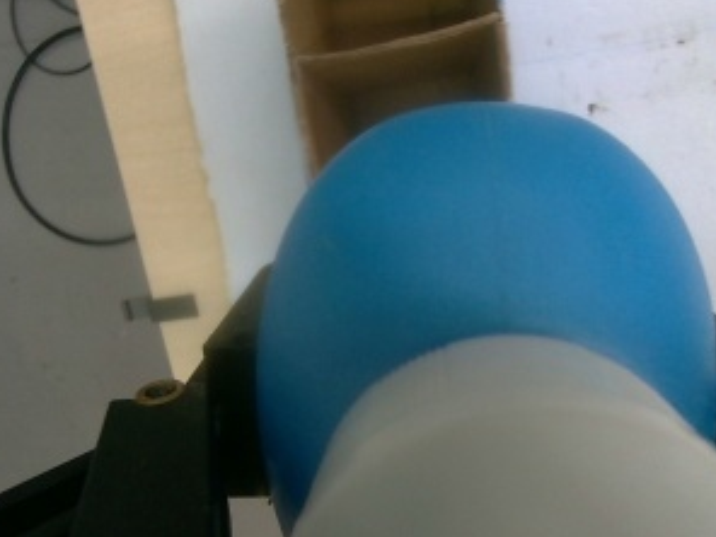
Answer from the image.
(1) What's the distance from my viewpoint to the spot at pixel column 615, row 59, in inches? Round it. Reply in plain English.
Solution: In this image, the depth of the spot at pixel column 615, row 59 is roughly 15 in.
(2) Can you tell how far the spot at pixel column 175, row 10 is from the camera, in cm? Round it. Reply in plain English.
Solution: The spot at pixel column 175, row 10 sits 43 cm from the camera.
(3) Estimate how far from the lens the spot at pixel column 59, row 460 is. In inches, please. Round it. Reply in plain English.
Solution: From the lens, the spot at pixel column 59, row 460 is about 51 in away.
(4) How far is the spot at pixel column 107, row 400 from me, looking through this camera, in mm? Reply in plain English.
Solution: From the lens, the spot at pixel column 107, row 400 is about 1253 mm away.
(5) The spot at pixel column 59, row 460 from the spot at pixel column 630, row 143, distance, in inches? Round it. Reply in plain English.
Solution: Straight-line distance, the spot at pixel column 59, row 460 to the spot at pixel column 630, row 143: 56 in.
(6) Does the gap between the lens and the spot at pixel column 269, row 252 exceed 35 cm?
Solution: Yes.
